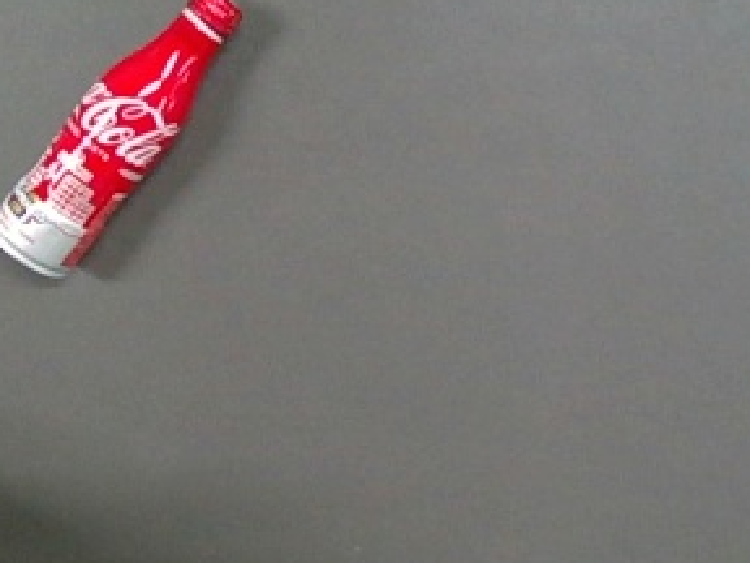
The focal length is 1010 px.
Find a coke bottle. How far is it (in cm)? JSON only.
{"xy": [113, 131], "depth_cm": 54.6}
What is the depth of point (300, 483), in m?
0.638
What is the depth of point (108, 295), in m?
0.616
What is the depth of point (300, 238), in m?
0.611
